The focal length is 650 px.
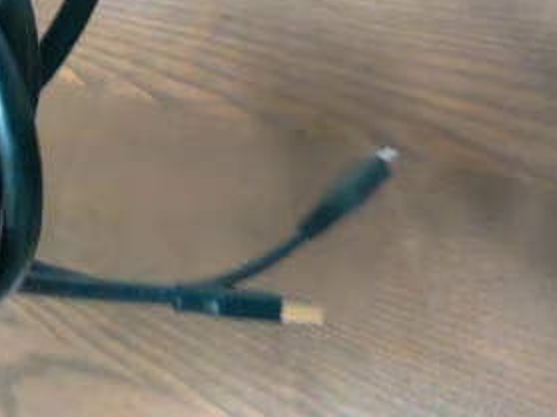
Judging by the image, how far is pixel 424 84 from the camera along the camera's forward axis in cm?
40.7

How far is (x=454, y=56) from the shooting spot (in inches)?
16.09

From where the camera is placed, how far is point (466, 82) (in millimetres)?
397

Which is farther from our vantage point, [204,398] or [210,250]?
[210,250]

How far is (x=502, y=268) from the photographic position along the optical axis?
0.345 metres

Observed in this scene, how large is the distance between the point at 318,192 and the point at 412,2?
0.151m

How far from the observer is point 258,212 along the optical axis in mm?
406

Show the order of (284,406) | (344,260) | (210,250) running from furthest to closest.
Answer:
(210,250), (344,260), (284,406)

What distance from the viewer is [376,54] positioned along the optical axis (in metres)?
0.427

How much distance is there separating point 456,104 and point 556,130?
0.190ft

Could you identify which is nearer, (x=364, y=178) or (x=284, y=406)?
(x=284, y=406)

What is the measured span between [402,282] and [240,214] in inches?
4.36

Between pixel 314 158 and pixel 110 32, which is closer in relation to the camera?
pixel 314 158

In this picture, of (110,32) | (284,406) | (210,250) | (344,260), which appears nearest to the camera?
(284,406)

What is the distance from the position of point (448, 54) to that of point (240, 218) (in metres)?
0.167

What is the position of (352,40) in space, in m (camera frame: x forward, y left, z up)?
(0.439, -0.050, 0.115)

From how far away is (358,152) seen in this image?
401mm

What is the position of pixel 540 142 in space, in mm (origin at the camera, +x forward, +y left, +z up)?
(367, -145, 37)

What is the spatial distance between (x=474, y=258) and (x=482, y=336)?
41mm

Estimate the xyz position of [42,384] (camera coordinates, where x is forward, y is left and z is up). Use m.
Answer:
(0.405, 0.148, -0.110)

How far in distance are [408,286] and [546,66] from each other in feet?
0.509

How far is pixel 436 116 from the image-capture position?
39.4 cm

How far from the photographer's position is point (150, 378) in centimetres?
38.3
